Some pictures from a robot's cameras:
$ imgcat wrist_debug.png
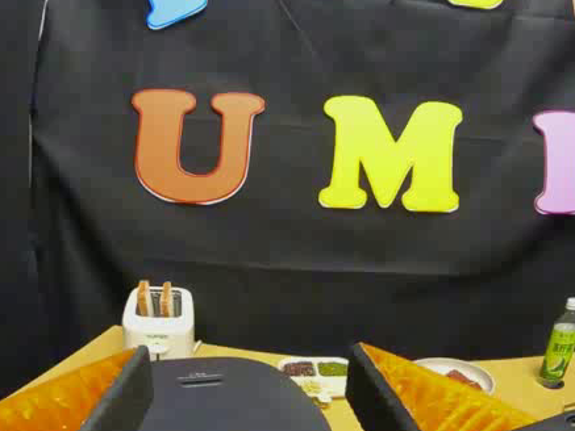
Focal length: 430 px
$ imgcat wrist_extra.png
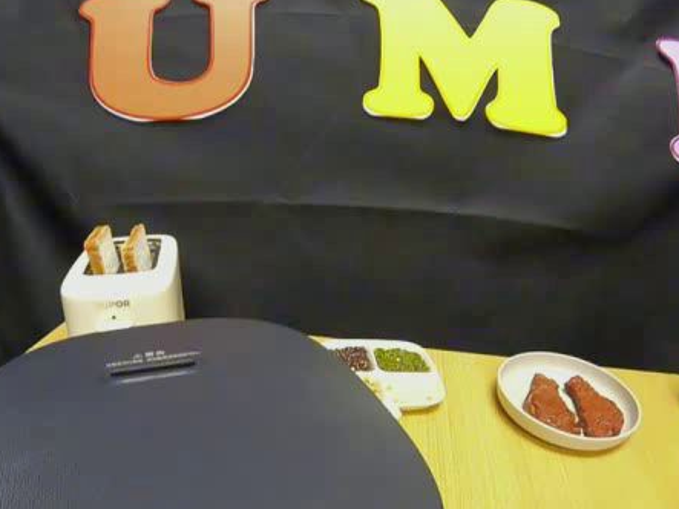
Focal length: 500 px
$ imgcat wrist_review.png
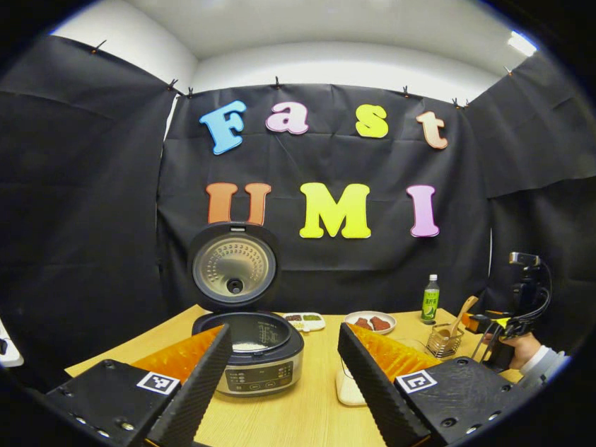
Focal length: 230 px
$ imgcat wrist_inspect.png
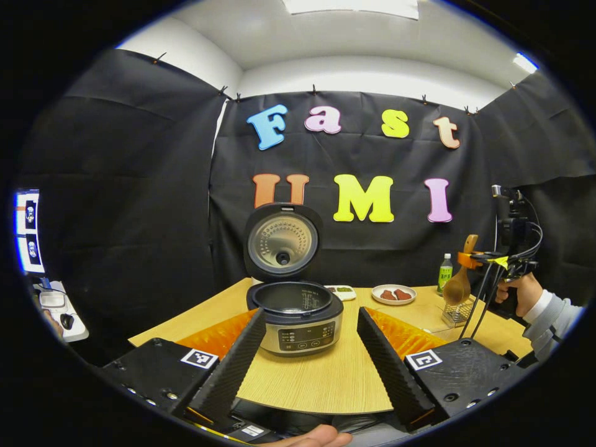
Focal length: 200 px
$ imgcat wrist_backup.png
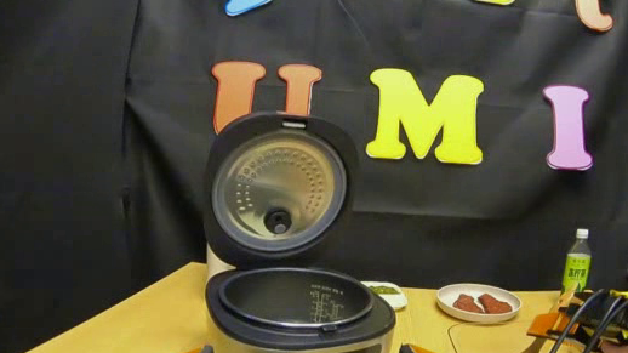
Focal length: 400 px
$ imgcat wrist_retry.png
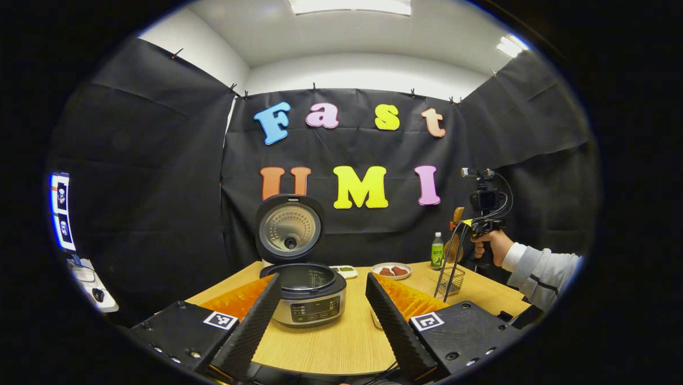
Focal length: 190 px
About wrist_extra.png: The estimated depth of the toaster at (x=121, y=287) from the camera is 427 millimeters.
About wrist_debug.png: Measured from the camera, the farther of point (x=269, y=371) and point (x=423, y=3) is point (x=423, y=3).
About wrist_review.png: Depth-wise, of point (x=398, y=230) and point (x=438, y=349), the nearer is point (x=438, y=349).
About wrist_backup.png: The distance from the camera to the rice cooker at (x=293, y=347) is 333 millimeters.
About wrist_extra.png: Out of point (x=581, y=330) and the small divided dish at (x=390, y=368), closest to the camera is the small divided dish at (x=390, y=368).
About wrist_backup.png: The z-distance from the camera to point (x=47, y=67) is 749 millimeters.
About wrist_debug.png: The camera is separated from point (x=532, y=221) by 920 millimeters.
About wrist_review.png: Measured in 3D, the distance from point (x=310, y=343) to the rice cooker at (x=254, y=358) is 360 millimeters.
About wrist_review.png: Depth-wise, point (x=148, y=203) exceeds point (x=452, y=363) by 832 millimeters.
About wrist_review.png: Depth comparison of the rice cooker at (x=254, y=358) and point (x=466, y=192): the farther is point (x=466, y=192).
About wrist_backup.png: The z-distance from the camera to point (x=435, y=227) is 1059 millimeters.
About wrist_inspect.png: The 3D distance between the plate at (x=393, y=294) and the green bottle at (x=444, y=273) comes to 252 millimeters.
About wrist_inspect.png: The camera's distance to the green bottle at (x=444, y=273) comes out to 645 millimeters.
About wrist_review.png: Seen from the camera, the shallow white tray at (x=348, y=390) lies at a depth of 317 millimeters.
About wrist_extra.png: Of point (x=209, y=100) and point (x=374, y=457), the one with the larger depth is point (x=209, y=100).
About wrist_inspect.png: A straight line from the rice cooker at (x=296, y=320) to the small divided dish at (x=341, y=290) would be 523 millimeters long.
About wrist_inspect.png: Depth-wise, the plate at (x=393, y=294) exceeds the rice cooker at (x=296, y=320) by 392 millimeters.
